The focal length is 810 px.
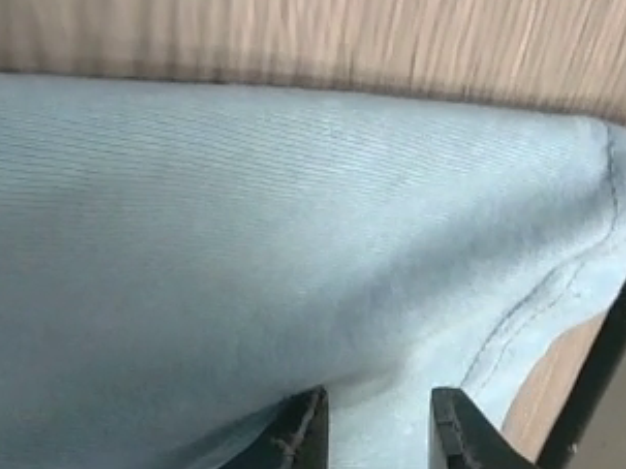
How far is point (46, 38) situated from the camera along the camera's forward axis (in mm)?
88

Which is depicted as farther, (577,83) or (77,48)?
(577,83)

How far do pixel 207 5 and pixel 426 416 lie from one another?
0.093m

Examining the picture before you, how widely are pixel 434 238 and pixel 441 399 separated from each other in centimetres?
2.7

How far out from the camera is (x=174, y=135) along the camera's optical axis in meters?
0.099

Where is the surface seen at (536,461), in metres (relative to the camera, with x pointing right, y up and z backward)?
(0.070, -0.072, -0.246)

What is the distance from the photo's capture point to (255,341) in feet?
0.401

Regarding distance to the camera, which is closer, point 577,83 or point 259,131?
point 259,131

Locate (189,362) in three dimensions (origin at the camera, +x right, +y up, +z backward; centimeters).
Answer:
(-1.8, -1.8, -11.8)

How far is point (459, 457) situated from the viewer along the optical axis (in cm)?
10.3

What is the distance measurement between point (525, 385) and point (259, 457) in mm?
114

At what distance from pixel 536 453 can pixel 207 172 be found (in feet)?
0.553

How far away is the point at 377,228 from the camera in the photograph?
0.409ft

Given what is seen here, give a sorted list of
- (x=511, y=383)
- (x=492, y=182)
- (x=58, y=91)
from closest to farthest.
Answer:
(x=58, y=91), (x=492, y=182), (x=511, y=383)

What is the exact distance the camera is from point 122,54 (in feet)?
0.307

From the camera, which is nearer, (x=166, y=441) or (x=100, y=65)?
(x=100, y=65)

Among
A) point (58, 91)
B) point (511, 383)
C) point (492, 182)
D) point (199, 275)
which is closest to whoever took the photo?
point (58, 91)

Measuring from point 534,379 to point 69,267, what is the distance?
13.7 centimetres

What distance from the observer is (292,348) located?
127mm

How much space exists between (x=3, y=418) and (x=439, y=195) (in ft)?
0.231

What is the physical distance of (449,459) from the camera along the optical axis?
10.3 centimetres

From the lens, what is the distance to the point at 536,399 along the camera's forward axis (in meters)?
0.211

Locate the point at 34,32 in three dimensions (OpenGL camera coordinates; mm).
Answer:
(-28, 20, -87)
